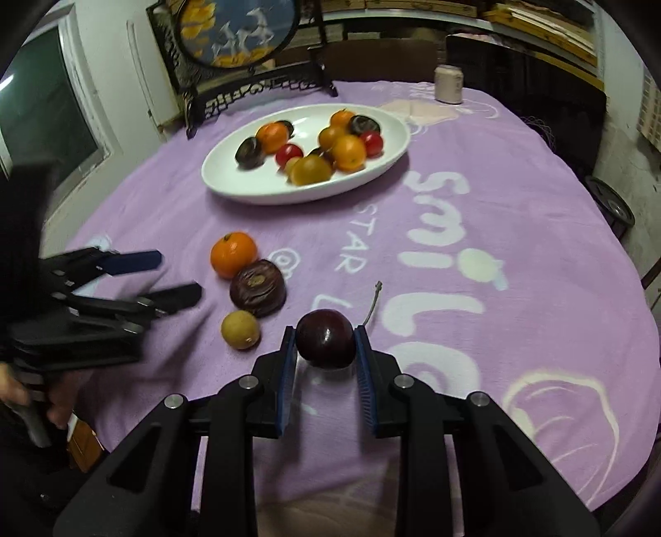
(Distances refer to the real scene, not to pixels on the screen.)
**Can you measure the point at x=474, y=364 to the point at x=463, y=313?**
35 mm

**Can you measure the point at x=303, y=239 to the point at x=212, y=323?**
98 mm

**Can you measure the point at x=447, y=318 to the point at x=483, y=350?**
32 mm

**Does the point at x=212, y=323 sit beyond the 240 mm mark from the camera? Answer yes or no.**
No

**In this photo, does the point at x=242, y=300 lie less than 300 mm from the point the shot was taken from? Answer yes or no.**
Yes

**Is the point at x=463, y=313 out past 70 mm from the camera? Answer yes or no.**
Yes

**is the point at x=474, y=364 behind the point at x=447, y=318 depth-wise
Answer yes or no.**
No

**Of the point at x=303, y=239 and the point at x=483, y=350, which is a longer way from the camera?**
The point at x=303, y=239

